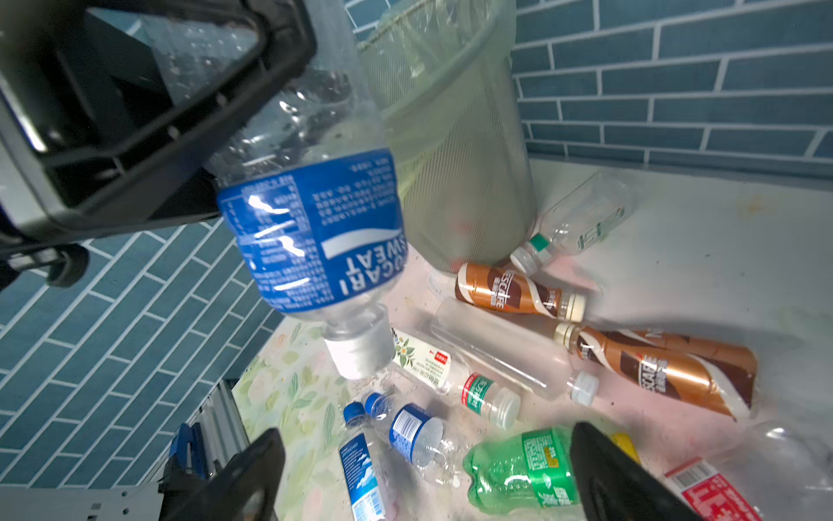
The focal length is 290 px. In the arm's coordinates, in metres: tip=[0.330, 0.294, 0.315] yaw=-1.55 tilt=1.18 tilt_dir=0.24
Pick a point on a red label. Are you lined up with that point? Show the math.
Red label: at (716, 500)
Spot straight below the gripper: (546, 487)
Gap right in the picture ~ 0.118 m
Gap up in the picture ~ -0.012 m
Picture right, in the arm's axes = (cos(yaw), sin(yaw)) = (cos(-1.55), sin(-1.55)) = (0.021, -1.000)
Picture up, in the arm's axes = (-sin(yaw), cos(yaw)) = (1.000, 0.021)
Move = gap right * picture right + gap up * picture up = 0.118 * (0.021, -1.000) + (-0.012) * (1.000, 0.021) = (-0.010, -0.118) m
Target = tip + move = (0.330, 0.294) + (-0.010, -0.118) = (0.320, 0.176) m
Distance to move = sqrt((-0.010)**2 + (-0.118)**2) = 0.118 m
Lined up (within 0.02 m)? 0.118 >= 0.02, so no
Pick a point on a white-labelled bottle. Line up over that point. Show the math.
White-labelled bottle: at (577, 223)
Spot straight below the gripper: (546, 487)
Gap right in the picture ~ 0.109 m
Gap up in the picture ~ 0.266 m
Picture right, in the arm's axes = (cos(yaw), sin(yaw)) = (cos(-1.55), sin(-1.55)) = (0.021, -1.000)
Picture up, in the arm's axes = (-sin(yaw), cos(yaw)) = (1.000, 0.021)
Move = gap right * picture right + gap up * picture up = 0.109 * (0.021, -1.000) + 0.266 * (1.000, 0.021) = (0.268, -0.103) m
Target = tip + move = (0.330, 0.294) + (0.268, -0.103) = (0.598, 0.191) m
Distance to move = sqrt(0.268**2 + (-0.103)**2) = 0.287 m
Lined up already (within 0.02 m)? 0.287 >= 0.02, so no
